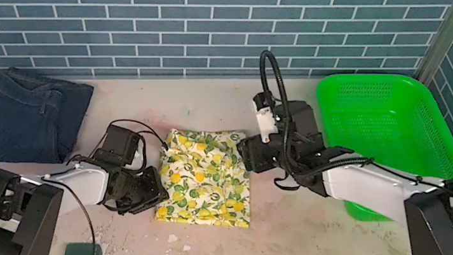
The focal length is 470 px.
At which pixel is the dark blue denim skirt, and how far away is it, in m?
(23, 115), 1.076 m
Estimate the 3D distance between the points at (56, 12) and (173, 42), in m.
0.29
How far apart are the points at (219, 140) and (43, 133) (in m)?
0.40
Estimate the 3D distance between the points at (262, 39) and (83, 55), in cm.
46.5
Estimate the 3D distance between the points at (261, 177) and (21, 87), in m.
0.60
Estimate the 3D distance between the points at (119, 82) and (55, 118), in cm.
24.0
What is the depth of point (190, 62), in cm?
123.7
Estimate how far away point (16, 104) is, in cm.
109.2
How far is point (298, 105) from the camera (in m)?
0.79
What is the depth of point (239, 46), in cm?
120.2
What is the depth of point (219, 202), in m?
0.98
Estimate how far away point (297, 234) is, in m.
0.96
